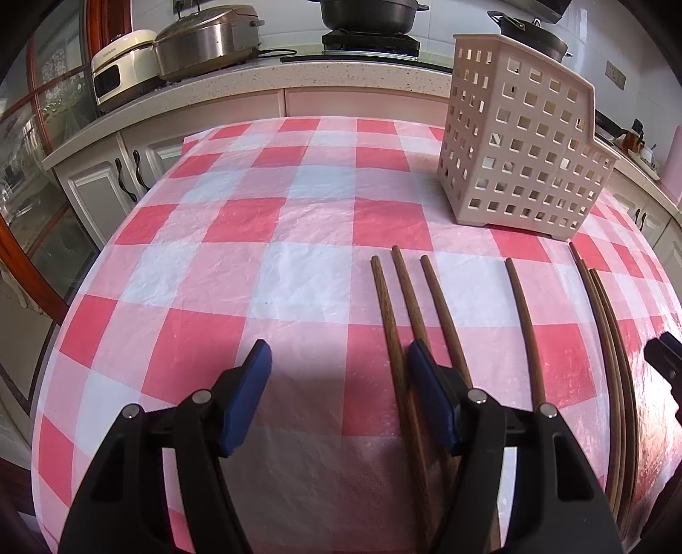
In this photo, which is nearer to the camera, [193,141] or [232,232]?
[232,232]

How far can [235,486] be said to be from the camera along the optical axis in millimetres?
83

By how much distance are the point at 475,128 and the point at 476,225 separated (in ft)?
0.258

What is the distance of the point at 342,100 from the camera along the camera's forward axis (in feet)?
1.115

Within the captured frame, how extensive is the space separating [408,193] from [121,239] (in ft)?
0.899

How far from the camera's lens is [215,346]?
12.7cm

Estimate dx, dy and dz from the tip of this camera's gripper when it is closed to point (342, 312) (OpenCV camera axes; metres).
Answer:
(0.002, -0.017, 0.011)

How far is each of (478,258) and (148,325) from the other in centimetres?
22.6

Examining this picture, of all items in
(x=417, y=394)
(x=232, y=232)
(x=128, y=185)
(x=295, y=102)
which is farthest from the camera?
(x=128, y=185)

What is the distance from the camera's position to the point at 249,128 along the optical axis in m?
0.342

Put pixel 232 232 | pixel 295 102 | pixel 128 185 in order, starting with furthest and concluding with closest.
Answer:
pixel 128 185 > pixel 295 102 > pixel 232 232

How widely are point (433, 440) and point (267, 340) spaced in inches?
3.77

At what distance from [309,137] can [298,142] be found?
0.87 inches

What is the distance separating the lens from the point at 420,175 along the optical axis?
23.9 cm

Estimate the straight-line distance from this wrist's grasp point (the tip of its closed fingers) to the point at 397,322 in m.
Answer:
0.034

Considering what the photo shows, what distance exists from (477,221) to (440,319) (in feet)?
0.326

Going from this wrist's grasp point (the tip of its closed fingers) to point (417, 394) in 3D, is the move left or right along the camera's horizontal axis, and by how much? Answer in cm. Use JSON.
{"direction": "right", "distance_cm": 3.7}

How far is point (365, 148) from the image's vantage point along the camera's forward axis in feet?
0.911

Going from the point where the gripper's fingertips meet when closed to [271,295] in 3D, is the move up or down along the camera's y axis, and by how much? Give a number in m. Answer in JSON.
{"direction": "up", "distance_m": 0.026}

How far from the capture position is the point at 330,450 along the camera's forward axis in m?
0.097

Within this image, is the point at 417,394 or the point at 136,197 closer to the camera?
the point at 417,394

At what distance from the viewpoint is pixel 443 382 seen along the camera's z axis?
0.266 feet

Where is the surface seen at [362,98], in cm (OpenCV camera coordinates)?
(3.4, -27.9, 33.3)

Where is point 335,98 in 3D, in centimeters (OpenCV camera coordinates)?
(-0.7, -28.1, 33.8)

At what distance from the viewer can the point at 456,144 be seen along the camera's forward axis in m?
0.174

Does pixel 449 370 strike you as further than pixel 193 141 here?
No

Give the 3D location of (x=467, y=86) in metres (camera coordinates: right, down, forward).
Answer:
(0.091, -0.138, 0.133)
